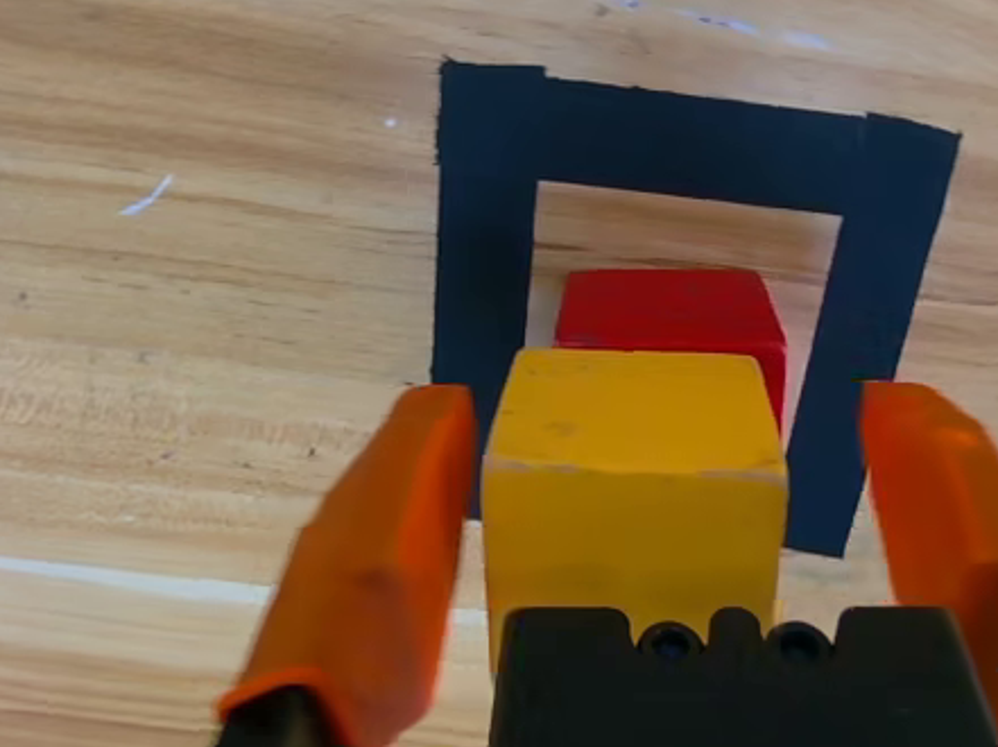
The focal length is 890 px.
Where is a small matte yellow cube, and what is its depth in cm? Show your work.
Position in the image: (637, 494)
Opposite edges: (482, 509), (785, 496)
Size in pixels = √((785 − 482)² + (509 − 496)²) = 303 px
Real size ≈ 3.9 cm
Distance from the camera = focal length × real size / size in pixels = 890 × 3.9 / 303 = 11.5 cm
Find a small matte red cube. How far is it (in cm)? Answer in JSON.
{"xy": [670, 311], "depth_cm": 16.3}
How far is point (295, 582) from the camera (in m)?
0.099
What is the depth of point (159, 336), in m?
0.192
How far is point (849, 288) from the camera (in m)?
0.188
